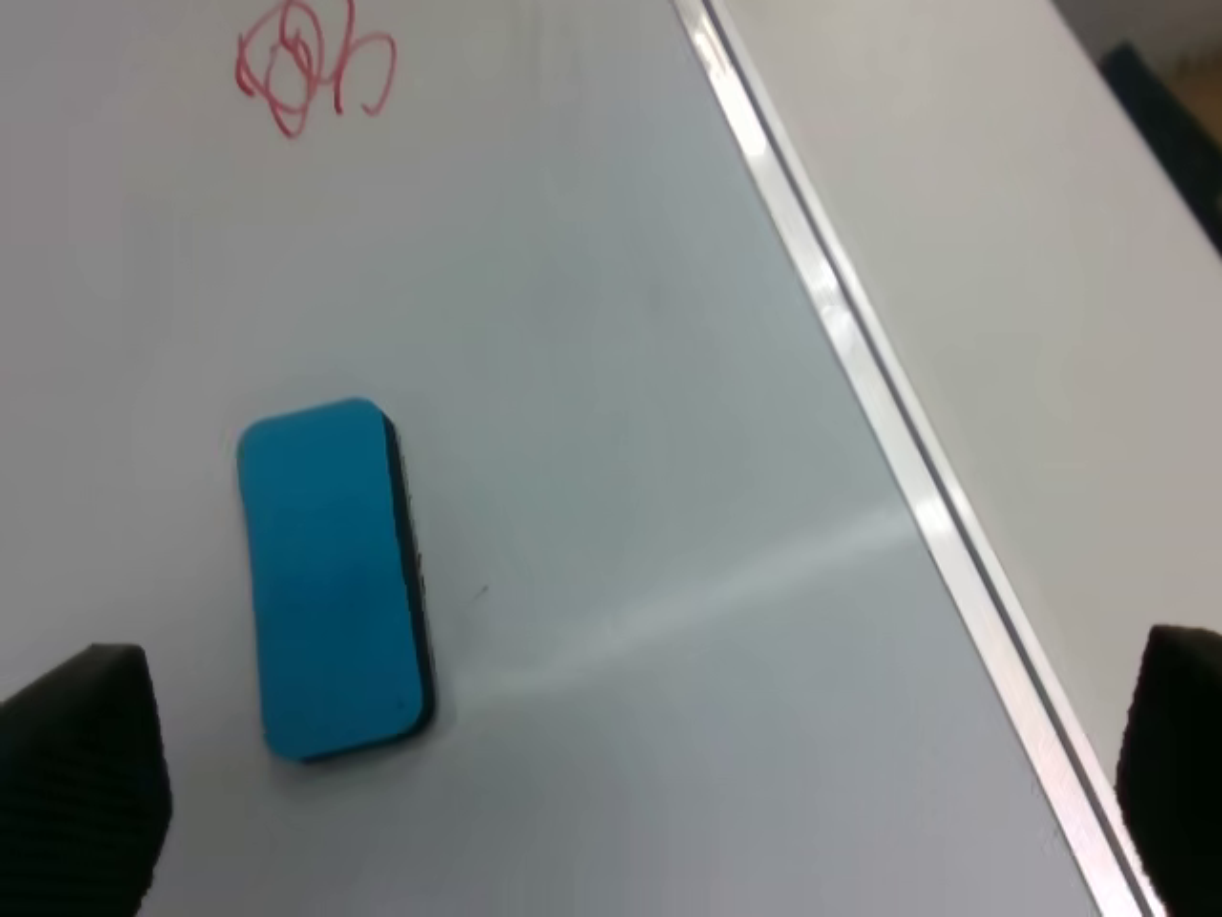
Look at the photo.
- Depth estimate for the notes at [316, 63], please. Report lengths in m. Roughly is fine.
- 0.51 metres
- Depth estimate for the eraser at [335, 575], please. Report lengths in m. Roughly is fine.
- 0.39 metres
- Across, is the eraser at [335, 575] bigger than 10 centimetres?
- No
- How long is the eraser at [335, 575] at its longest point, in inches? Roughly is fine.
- 5 inches
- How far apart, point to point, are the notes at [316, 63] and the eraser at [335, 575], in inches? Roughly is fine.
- 10 inches
